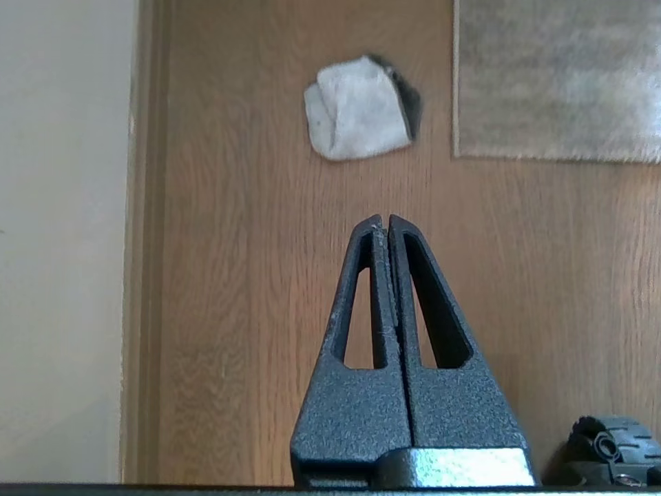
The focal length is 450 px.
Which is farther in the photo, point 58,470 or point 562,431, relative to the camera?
point 562,431

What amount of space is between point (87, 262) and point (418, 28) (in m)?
0.514

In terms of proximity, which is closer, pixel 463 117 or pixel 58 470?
pixel 58 470

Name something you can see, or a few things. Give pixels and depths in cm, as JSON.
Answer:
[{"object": "ribbed black wheel", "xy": [615, 441], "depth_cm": 49.8}]

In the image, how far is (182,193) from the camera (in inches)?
24.70

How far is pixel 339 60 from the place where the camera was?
0.628m

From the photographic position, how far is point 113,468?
538 mm

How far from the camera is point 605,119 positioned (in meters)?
0.607

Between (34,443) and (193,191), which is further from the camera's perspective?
(193,191)

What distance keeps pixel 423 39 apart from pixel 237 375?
1.746ft

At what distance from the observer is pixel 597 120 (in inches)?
23.91

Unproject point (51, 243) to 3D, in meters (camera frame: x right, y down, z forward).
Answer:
(-0.251, -0.004, 0.411)

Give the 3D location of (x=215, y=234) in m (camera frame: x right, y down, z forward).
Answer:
(-0.159, -0.018, 0.626)

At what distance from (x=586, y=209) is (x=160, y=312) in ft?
1.984

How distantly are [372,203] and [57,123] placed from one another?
0.373m

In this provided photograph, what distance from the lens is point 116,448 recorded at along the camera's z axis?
542mm

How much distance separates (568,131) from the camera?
1.996 feet

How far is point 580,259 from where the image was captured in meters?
0.614
